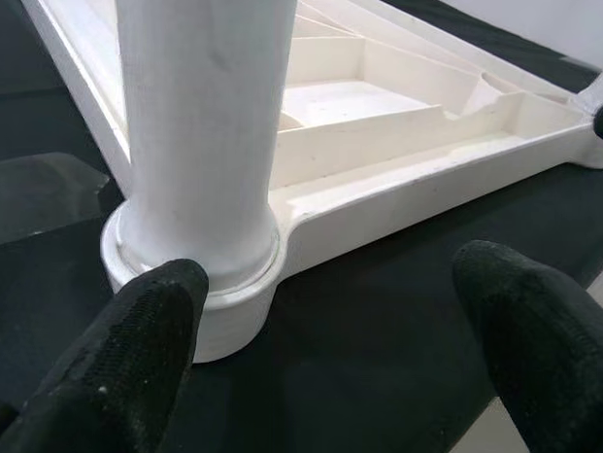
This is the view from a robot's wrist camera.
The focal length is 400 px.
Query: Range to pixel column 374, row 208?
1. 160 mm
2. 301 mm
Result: 1
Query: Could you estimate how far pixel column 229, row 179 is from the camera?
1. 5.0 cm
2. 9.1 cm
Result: 2
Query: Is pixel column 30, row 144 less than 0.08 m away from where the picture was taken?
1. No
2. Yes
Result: 1
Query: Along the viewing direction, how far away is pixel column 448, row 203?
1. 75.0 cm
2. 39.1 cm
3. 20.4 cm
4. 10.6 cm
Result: 3
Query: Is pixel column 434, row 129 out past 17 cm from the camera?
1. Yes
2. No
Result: 1
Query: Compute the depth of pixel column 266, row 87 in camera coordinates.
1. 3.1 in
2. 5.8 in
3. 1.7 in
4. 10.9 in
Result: 1
